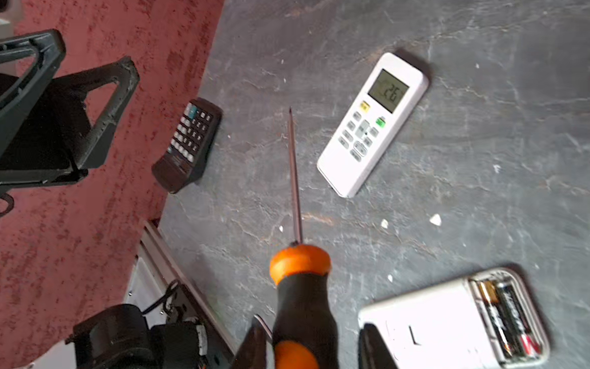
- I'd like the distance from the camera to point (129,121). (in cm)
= 64.3
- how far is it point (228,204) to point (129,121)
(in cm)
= 28.7
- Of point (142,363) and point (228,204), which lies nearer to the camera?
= point (142,363)
